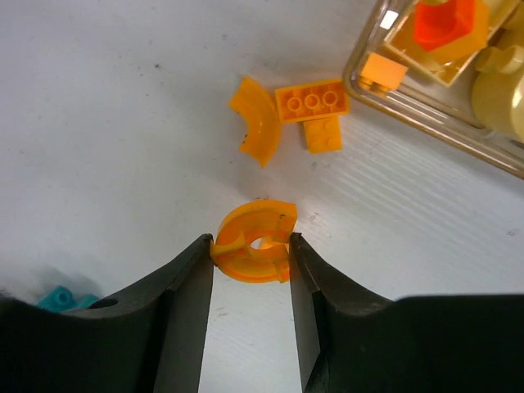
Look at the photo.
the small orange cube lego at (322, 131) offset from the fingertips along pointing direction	0.040 meters
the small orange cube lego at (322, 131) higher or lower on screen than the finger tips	Higher
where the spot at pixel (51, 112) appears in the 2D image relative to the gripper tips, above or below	Above
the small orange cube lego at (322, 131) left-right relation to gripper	Right
